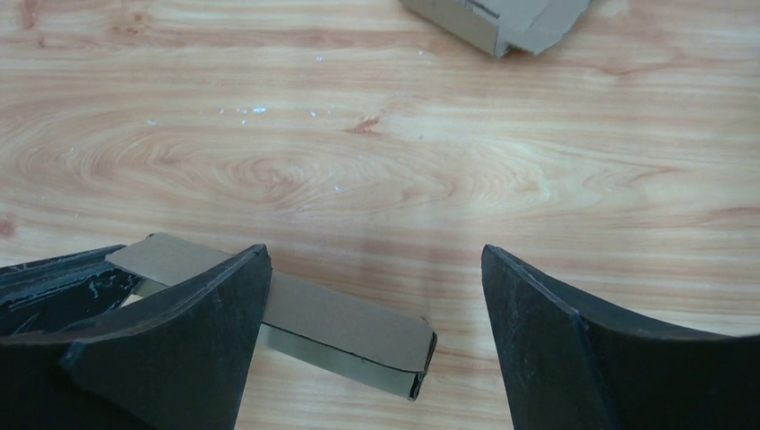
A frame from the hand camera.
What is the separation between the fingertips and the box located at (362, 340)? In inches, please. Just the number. 1.2
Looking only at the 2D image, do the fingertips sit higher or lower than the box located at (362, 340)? higher
